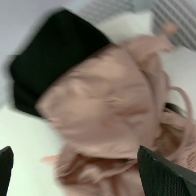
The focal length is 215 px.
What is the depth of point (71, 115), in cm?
26.2
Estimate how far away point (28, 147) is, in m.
0.448
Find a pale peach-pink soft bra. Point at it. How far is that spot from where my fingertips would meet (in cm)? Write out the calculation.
Where the fingertips would meet: at (74, 151), depth ≈ 14.9 cm
Pale peach-pink soft bra: at (105, 107), depth ≈ 25.1 cm
Ahead = object depth − fingertip depth = 25.1 − 14.9 = 10.2 cm
Right of the fingertips ≈ 3.5 cm
Down from the fingertips ≈ -3.8 cm
Total distance = √(ahead² + right² + down²) = √(10.2² + 3.5² + (-3.8)²) = 11.4 cm
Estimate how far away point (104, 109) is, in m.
0.251
